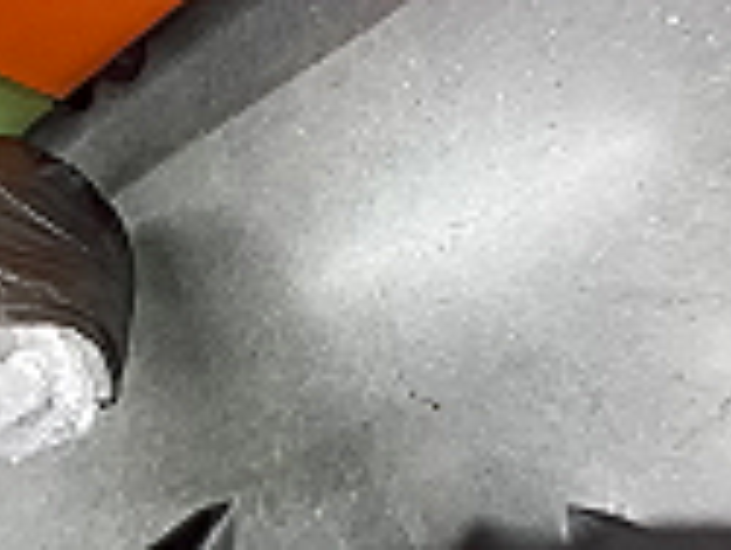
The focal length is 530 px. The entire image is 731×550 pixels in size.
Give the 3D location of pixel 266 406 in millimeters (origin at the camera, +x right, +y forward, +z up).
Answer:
(-124, 650, -164)

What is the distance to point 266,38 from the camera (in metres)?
0.708

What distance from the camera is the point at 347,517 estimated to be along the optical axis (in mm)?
586

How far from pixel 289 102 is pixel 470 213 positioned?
287 millimetres

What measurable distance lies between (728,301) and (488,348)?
20.3cm

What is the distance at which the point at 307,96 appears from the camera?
670 millimetres

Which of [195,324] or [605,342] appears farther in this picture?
[195,324]

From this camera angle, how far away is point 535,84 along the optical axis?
1.808 feet

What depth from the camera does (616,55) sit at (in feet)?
1.708

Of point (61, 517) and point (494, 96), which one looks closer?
point (494, 96)

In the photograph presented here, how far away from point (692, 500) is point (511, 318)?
207 millimetres

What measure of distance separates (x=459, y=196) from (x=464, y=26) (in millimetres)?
190

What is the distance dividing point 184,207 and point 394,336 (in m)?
0.373

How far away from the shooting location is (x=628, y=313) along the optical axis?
1.617ft

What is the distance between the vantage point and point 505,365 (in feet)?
1.751

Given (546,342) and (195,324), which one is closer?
(546,342)

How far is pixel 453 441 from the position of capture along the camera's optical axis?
547 millimetres

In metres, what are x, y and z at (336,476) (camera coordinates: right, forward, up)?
(-0.034, 0.598, -0.229)

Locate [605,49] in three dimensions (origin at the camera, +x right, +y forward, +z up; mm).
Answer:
(230, 526, 218)

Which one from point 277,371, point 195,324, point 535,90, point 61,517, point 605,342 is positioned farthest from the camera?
point 61,517

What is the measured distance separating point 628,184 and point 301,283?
36.5 centimetres

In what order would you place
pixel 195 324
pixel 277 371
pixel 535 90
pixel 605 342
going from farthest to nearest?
pixel 195 324 > pixel 277 371 > pixel 535 90 > pixel 605 342

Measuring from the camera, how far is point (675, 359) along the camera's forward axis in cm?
47.3
